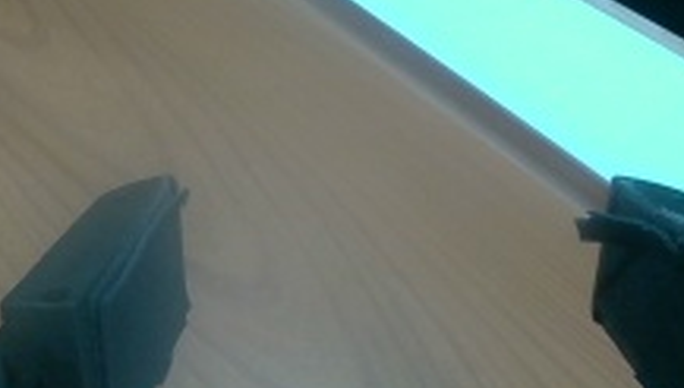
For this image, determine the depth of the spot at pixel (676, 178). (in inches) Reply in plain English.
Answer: The spot at pixel (676, 178) sits 12.1 in from the camera.
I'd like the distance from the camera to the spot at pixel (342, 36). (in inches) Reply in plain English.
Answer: From the lens, the spot at pixel (342, 36) is about 12.3 in away.
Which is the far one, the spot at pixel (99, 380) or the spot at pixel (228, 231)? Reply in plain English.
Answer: When the spot at pixel (99, 380) and the spot at pixel (228, 231) are compared by camera distance, the farther is the spot at pixel (228, 231).
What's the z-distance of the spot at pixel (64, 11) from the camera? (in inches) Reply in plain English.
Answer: The z-distance from the camera to the spot at pixel (64, 11) is 10.7 in.
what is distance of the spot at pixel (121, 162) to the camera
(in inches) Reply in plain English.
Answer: The distance between the camera and the spot at pixel (121, 162) comes out to 8.4 in.
